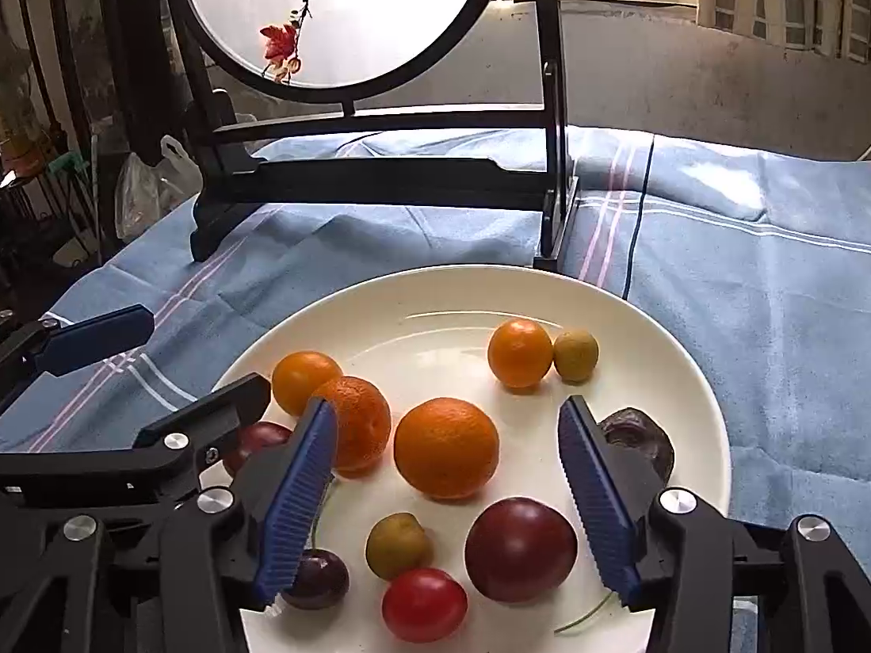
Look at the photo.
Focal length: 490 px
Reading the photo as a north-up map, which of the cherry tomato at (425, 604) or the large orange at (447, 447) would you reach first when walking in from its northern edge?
the large orange
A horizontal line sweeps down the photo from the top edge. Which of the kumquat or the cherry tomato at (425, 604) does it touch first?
the kumquat
